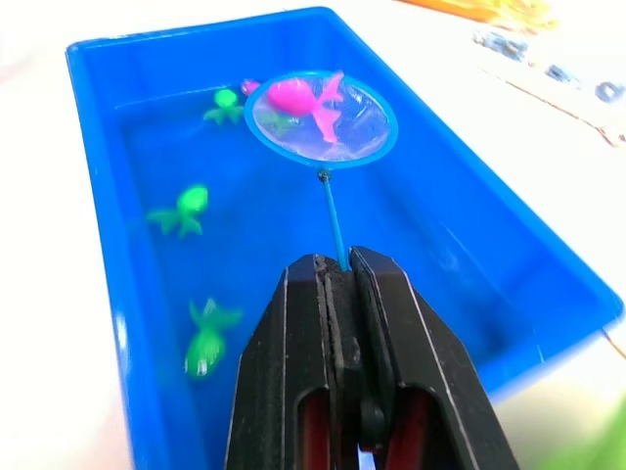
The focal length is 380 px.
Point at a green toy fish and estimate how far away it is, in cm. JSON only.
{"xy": [192, 203], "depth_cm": 23.2}
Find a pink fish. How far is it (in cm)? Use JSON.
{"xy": [291, 97], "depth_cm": 18.9}
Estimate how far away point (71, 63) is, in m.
0.229
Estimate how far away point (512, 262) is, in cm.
19.6
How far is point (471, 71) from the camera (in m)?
0.409
